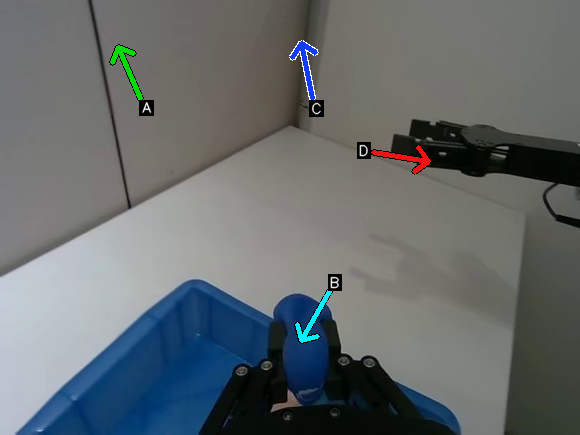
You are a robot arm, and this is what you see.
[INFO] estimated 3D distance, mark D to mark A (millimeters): 362
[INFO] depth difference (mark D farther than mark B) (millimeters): 140
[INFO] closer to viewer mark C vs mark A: mark A
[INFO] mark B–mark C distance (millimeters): 701
